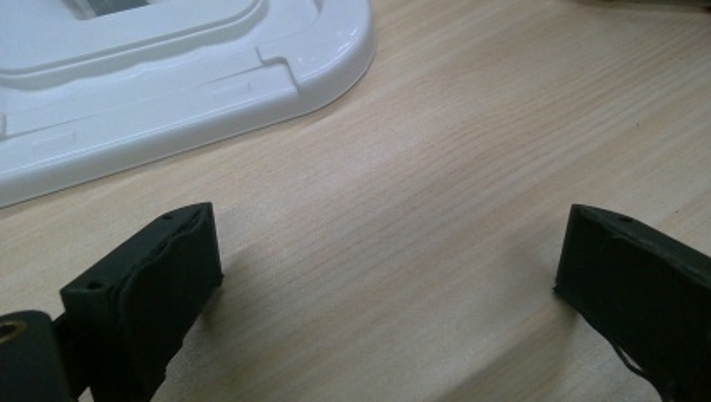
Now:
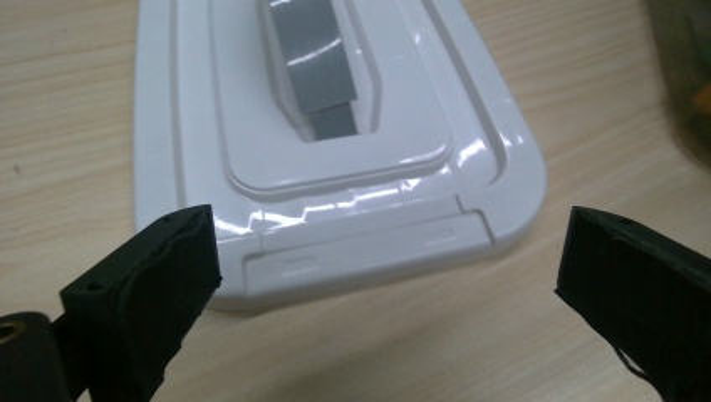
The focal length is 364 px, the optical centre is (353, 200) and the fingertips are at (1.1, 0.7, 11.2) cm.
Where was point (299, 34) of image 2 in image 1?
out of view
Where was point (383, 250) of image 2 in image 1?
[162, 115]
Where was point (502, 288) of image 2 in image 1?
[321, 147]
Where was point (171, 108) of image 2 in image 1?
out of view
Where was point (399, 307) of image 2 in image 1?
[193, 182]
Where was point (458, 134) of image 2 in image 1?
out of view
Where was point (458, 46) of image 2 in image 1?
out of view
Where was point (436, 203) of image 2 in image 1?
[232, 59]
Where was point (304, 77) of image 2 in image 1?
out of view
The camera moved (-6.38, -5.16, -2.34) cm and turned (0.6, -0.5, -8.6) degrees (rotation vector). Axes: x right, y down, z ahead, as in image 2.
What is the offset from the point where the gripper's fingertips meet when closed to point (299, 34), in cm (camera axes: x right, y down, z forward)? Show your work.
Same point in image 1: out of view, so can't triangulate
Estimated depth ≈ 13.9 cm
Right of the camera = (x - centre x) · depth / focal length = (299 - 353) · 13.9 / 364 = -2.1 cm
Down from the camera = (y - centre y) · depth / focal length = (34 - 200) · 13.9 / 364 = -6.3 cm
From the fingertips = (right, down, depth) - fingertips = (-2.1, -6.3, 13.9) - (1.1, 0.7, 11.2) = (-3.2, -7.0, 2.7) cm
Between the fingers? no
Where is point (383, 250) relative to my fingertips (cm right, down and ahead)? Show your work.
Same point in image 1: (162, 115)
Lens distortion: small
With the camera's turn undone = (162, 115) rotated by (-0.6, 0.5, 8.6) degrees = (181, 92)
Disparity in x = 181 - 383 = -202 px
Pixels from centre = 181 - 353 = -172 px
Depth = (focal length · move right - pixels from centre · move ahead) / disparity = (364 · (-6.38) - (-172) · (-2.34)) / (-202) = (-2322.32 - 402.48) / (-202) = -2724.8 / (-202) = 13.5 cm
Right of the camera = (x - centre x) · depth / focal length = (383 - 353) · 13.5 / 364 = 1.1 cm
Down from the camera = (y - centre y) · depth / focal length = (250 - 200) · 13.5 / 364 = 1.9 cm
From the fingertips = (right, down, depth) - fingertips = (1.1, 1.9, 13.5) - (1.1, 0.7, 11.2) = (0.0, 1.2, 2.3) cm
Between the fingers? no
